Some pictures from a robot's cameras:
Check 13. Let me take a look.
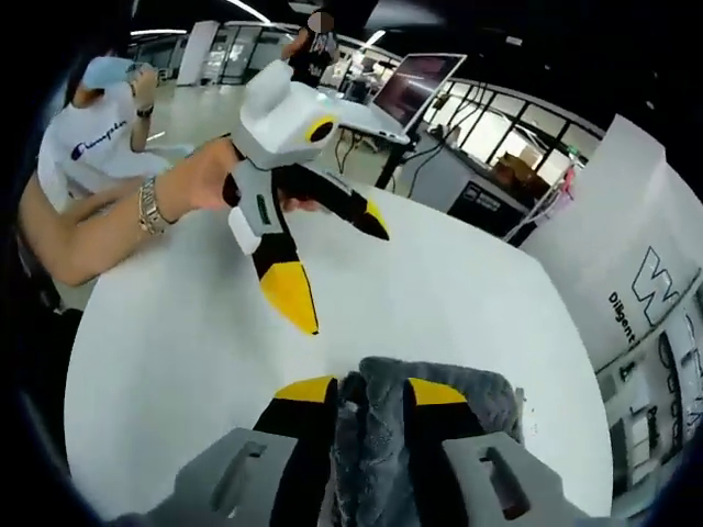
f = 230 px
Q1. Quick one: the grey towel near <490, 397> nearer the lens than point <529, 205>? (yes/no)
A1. Yes

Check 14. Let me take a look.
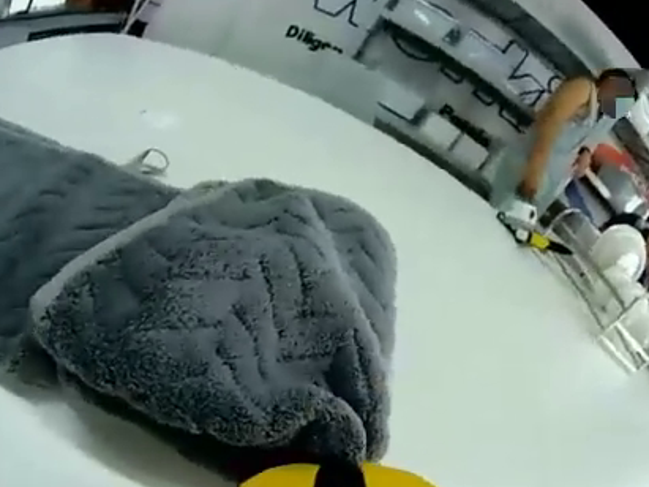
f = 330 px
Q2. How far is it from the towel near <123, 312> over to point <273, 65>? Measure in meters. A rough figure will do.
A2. About 2.66 metres

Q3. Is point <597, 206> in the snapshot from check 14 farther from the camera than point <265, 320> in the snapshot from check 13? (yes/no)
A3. Yes

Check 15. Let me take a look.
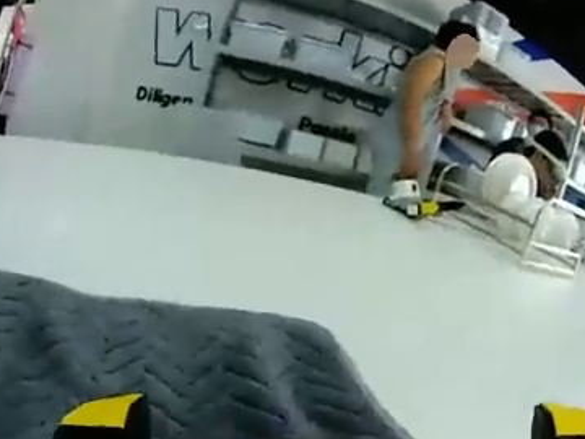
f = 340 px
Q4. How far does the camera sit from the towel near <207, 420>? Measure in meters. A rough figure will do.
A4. About 0.14 metres

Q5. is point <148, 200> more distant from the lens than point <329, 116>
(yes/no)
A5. No

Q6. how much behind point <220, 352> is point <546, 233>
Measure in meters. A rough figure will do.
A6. About 0.43 metres

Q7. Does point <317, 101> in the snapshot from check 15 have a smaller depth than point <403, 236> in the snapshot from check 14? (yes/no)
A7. No

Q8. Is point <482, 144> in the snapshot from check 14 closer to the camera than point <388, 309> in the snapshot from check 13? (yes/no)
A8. No

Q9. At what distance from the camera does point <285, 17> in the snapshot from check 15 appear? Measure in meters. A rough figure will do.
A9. About 2.33 metres

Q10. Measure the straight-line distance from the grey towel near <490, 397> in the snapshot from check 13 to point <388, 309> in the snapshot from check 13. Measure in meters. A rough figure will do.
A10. About 0.16 metres

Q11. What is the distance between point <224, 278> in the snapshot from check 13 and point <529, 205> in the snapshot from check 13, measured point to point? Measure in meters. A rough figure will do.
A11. About 2.84 metres

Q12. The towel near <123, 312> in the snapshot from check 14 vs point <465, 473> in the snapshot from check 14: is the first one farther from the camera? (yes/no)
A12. No

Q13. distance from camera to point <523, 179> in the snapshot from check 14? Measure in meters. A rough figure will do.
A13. About 1.34 metres

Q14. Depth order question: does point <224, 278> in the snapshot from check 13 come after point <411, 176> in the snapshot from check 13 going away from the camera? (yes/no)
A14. No

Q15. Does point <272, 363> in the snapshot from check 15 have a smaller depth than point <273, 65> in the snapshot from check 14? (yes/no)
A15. Yes

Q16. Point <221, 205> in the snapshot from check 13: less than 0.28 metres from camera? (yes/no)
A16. Yes

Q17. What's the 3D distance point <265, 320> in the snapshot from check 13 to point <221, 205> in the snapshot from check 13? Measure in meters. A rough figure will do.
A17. About 0.12 metres

